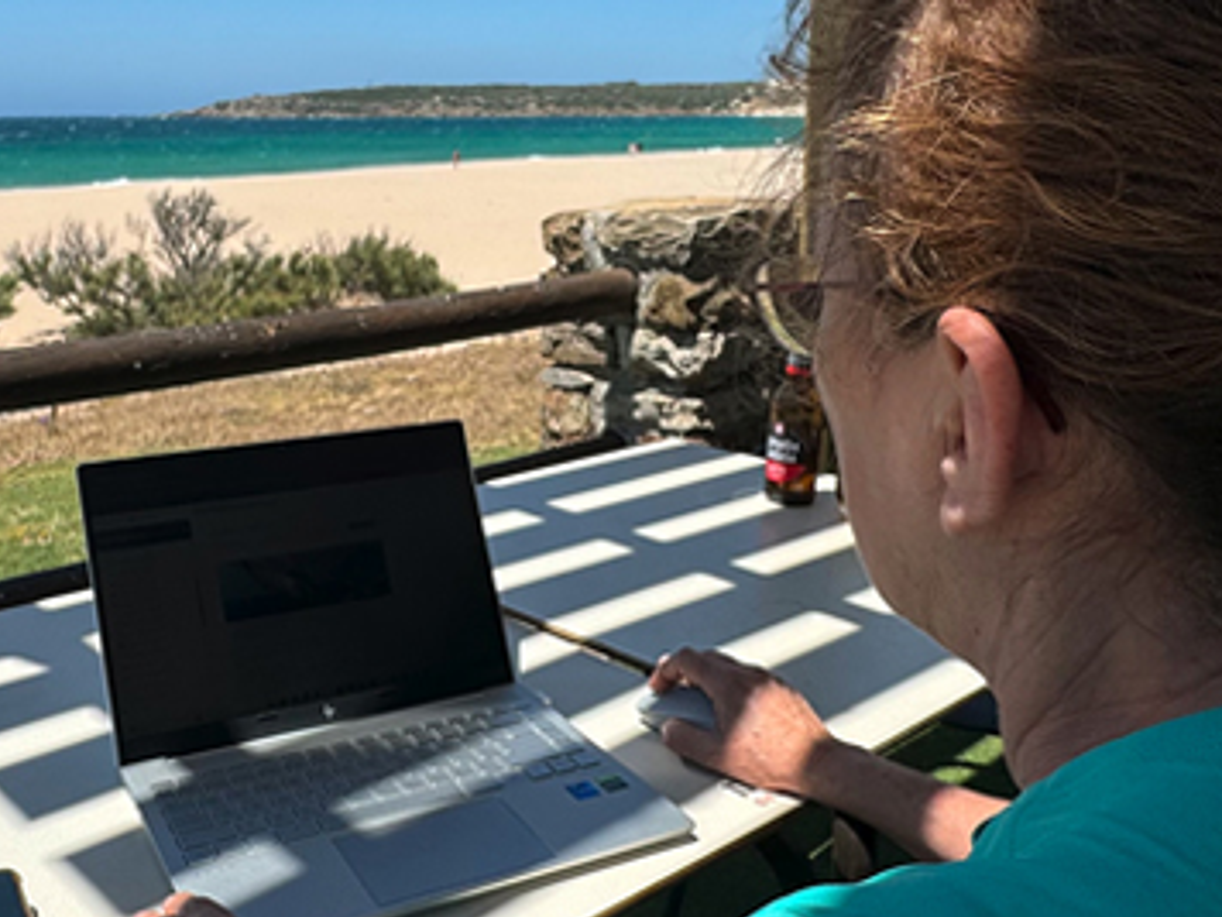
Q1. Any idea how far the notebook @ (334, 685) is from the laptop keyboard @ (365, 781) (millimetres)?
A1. About 104mm apart.

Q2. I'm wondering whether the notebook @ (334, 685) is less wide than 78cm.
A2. yes

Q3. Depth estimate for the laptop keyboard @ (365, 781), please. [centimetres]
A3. I'd say 145.6cm.

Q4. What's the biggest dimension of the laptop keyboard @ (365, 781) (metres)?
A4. It measures roughly 0.339m.

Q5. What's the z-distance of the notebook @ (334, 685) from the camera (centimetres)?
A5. Looks like 152.9cm.

